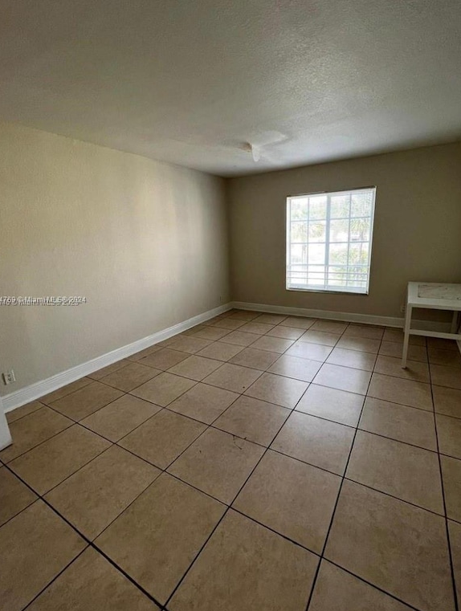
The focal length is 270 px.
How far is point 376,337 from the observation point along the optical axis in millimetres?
3472

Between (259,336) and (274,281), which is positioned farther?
(274,281)

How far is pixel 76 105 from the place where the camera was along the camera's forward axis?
1.89 m

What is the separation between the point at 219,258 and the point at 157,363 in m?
2.29

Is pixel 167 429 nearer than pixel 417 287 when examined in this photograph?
Yes

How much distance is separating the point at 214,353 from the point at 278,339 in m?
0.90

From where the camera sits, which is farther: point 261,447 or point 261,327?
point 261,327

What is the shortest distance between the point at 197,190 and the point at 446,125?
295 centimetres

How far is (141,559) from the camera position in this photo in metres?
1.21

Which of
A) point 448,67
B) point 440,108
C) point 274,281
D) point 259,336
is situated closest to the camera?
point 448,67

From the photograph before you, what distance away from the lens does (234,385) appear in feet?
8.28

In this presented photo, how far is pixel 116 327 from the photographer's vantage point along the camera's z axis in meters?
3.14

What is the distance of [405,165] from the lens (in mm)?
3302

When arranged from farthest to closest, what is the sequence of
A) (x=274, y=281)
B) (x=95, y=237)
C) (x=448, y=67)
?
(x=274, y=281)
(x=95, y=237)
(x=448, y=67)

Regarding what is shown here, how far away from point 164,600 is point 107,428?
1198 mm

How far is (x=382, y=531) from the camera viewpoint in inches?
49.8

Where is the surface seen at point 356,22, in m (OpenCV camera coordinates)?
(0.57, -1.30, 1.21)

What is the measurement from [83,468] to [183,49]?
2.42m

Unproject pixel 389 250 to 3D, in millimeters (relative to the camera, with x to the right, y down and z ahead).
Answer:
(2130, -734, 3598)

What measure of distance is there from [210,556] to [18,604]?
739 millimetres

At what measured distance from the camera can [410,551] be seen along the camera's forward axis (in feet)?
3.88

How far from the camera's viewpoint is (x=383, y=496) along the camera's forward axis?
1.43 metres

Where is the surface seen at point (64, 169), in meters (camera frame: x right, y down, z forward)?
(-1.53, -1.26, 2.50)
